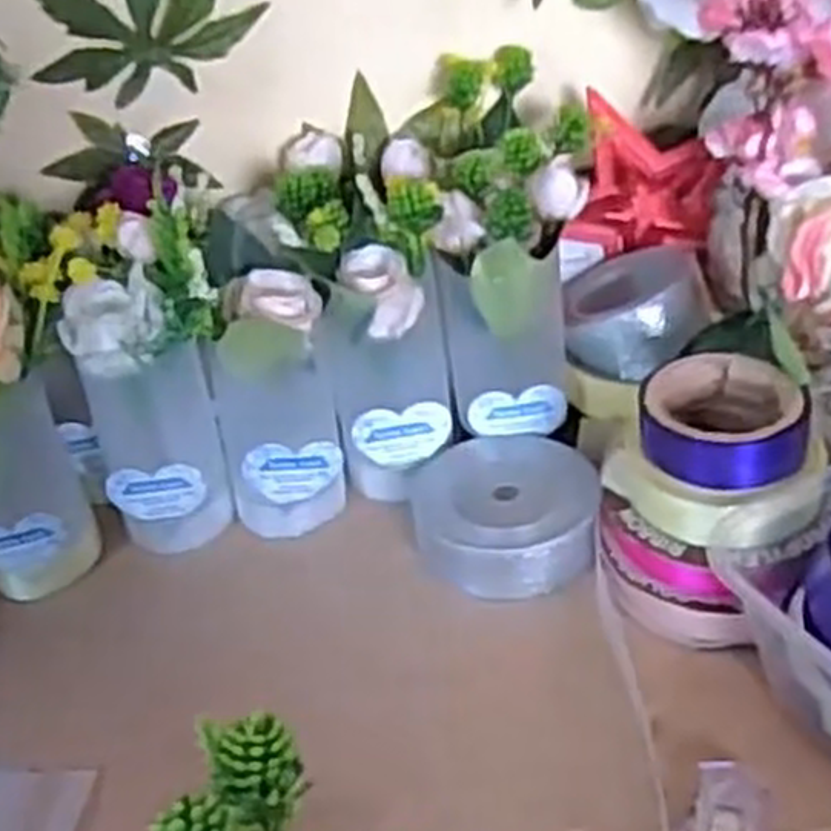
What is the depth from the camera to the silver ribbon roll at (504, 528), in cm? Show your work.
Opposite edges: (409, 512), (598, 512)
True size across the view: about 8.4 cm
Size in pixels = 598 - 409 = 189 px
Focal length: about 1190 px
Depth = focal length * true size / size in pixels = 1190 * 8.4 / 189 = 52.9 cm
